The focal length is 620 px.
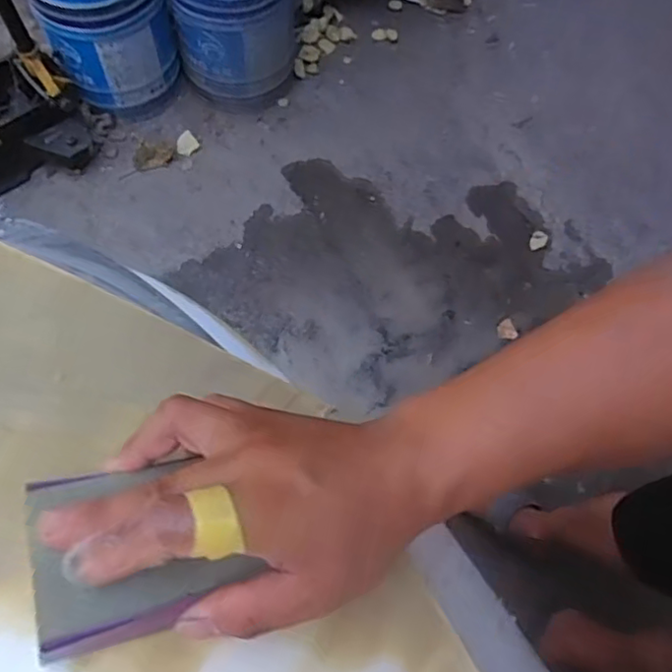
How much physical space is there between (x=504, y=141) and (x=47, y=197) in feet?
3.405

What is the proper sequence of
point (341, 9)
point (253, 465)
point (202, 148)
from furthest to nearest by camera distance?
point (341, 9)
point (202, 148)
point (253, 465)

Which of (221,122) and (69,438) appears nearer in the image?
(69,438)

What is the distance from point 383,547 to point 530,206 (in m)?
1.283

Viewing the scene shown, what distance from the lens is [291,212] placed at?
1.363m

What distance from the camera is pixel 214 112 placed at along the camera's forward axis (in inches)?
56.78

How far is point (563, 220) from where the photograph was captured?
137.7 centimetres

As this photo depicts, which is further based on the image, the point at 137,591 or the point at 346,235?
the point at 346,235

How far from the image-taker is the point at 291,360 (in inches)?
47.25

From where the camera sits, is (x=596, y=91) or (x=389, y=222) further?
(x=596, y=91)

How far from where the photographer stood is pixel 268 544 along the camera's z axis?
23.8 cm

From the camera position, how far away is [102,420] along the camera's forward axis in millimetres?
318

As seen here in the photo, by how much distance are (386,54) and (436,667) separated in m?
1.537

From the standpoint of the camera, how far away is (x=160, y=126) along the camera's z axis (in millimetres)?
1424

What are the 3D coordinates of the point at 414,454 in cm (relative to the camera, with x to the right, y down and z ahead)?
(3.4, 5.1, 26.5)

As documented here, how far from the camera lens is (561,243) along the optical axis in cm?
135.3

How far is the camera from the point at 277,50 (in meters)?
1.362

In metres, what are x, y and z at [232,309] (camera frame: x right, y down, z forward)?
(-0.205, -0.053, 1.238)

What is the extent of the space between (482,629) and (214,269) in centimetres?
101.7

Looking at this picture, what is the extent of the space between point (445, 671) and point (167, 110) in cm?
138.5

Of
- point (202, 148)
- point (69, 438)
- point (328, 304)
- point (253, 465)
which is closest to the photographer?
point (253, 465)

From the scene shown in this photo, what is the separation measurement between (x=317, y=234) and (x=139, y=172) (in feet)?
1.406

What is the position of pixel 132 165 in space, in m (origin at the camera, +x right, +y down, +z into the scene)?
(-0.454, -0.380, 1.395)
